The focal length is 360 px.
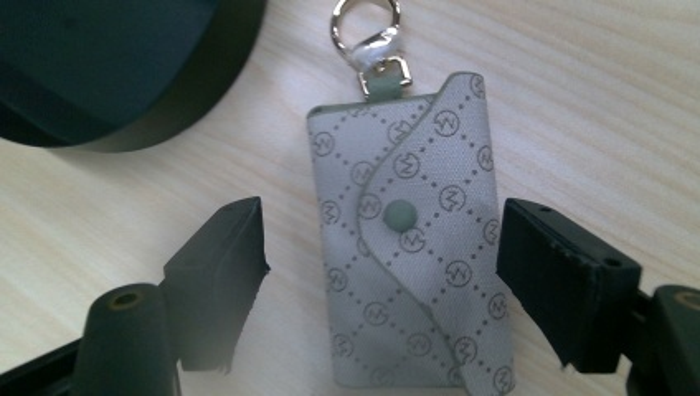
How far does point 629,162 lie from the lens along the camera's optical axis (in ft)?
0.419

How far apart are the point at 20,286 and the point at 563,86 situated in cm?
25.4

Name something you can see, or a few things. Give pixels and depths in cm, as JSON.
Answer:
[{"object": "grey patterned key pouch", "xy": [413, 248], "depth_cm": 11.4}, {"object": "black oval tray", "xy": [106, 75], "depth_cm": 15.7}]

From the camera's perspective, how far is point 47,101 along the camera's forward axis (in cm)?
16.2

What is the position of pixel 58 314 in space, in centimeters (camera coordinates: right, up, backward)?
(-13.7, -5.5, -16.8)

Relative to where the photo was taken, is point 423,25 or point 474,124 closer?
point 474,124

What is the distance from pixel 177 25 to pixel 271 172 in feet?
0.244

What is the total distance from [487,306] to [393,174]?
5.2 centimetres

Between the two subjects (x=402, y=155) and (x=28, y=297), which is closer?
(x=402, y=155)

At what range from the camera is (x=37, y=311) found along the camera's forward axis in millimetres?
170

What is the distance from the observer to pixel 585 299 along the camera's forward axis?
65 mm

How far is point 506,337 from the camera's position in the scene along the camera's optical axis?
0.116m

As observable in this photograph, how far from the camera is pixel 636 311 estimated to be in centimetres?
6.5

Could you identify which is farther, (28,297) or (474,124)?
(28,297)

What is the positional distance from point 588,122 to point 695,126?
3.4 centimetres

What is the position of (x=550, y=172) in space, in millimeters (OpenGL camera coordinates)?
(75, 10, -132)

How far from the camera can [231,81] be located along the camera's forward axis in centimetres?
14.9

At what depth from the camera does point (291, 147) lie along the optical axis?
147mm
